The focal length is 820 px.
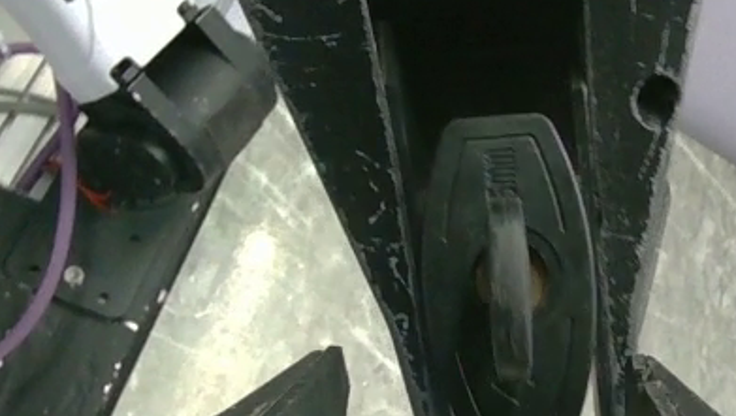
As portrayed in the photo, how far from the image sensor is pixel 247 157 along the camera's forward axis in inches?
23.00

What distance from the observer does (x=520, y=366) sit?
134 mm

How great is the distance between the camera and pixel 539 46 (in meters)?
0.143

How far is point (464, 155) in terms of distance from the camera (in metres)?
0.143

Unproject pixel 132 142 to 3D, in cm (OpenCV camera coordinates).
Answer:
(-11.4, -3.2, 43.3)

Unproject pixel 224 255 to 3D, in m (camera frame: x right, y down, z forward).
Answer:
(-0.091, 0.032, 0.556)

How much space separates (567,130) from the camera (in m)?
0.146

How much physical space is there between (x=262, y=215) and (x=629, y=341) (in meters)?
0.442

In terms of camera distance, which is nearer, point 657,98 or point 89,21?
point 657,98

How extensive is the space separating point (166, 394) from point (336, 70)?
1.356 feet

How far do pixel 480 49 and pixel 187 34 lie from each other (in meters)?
0.313

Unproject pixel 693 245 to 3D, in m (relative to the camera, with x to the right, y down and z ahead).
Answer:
(0.296, 0.033, 0.707)

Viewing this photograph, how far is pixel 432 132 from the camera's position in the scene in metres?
0.155

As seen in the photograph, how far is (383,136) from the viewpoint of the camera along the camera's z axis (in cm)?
14.6

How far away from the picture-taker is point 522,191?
14.1 centimetres

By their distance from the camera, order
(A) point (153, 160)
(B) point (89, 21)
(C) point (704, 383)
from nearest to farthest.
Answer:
1. (B) point (89, 21)
2. (A) point (153, 160)
3. (C) point (704, 383)

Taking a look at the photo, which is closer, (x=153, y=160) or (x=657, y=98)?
(x=657, y=98)

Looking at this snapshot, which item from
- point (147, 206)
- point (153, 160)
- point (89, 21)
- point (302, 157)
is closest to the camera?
point (89, 21)

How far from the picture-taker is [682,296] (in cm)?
68.3

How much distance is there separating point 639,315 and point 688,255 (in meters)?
0.598

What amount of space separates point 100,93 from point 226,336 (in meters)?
0.183

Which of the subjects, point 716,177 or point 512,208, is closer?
point 512,208

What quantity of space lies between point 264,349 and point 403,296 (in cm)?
40.2
